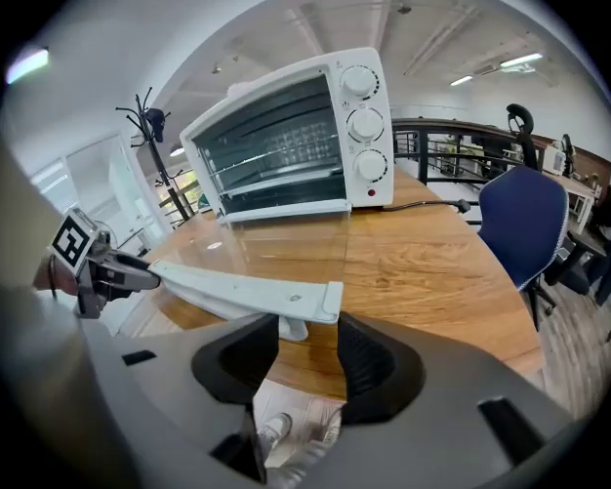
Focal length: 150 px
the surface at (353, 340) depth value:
2.8 in
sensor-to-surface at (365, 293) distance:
5.5 in
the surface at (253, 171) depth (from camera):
17.3 in
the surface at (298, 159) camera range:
16.6 in
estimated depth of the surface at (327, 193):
11.1 in
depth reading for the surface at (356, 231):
8.9 in
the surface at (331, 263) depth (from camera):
7.4 in
